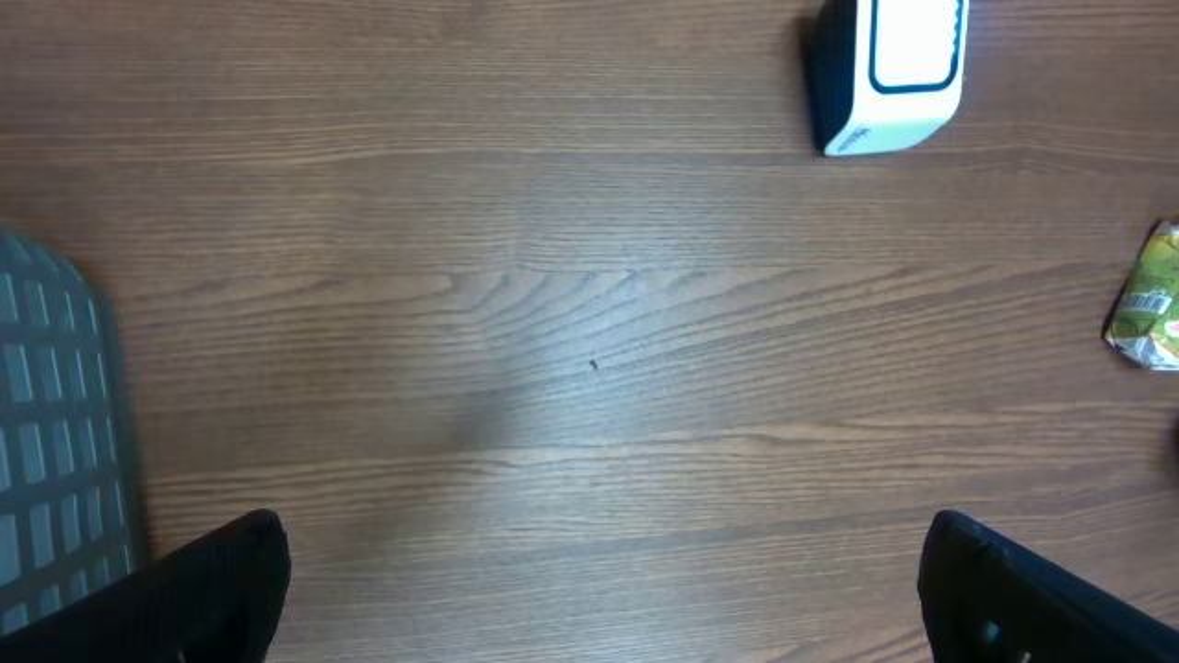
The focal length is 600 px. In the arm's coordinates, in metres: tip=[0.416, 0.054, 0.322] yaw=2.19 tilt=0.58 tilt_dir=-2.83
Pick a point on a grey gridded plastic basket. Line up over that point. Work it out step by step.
Grey gridded plastic basket: pixel (70, 523)
Going straight down, the gripper lands at: (498, 425)
Error right in the image ≈ -0.205 m
Error up in the image ≈ -0.040 m
Image right, in the arm's axes = (cos(yaw), sin(yaw)) = (cos(2.19), sin(2.19)) = (-0.580, 0.814)
Image up, in the arm's axes = (-sin(yaw), cos(yaw)) = (-0.814, -0.580)
Move = error right · image right + error up · image up = -0.205 · (-0.580, 0.814) + (-0.040) · (-0.814, -0.580) = (0.151, -0.144) m
Goal = tip + move = (0.416, 0.054) + (0.151, -0.144) = (0.567, -0.090) m
Distance to move = √(0.151² + (-0.144)²) = 0.209 m
Lined up to begin with (within 0.02 m)? 0.209 ≥ 0.02, so no
